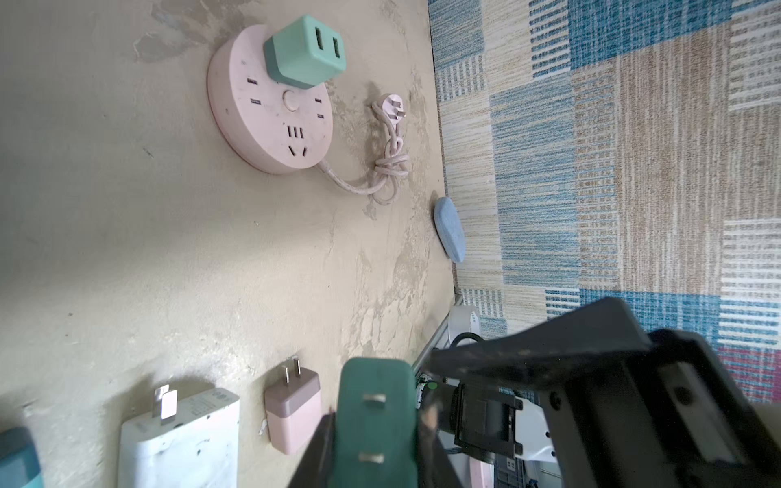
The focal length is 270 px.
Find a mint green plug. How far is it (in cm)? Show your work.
Position in the image: (305, 49)
Opposite edges: (270, 77), (338, 33)
Span in pixels = sqrt((338 - 270)^2 + (77 - 33)^2) = 81 px
True span: about 5.9 cm
Depth = focal length * true span / span in pixels = 270 * 5.9 / 81 = 19.7 cm
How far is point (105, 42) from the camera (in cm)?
14.3
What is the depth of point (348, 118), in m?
0.315
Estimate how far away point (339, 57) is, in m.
0.204
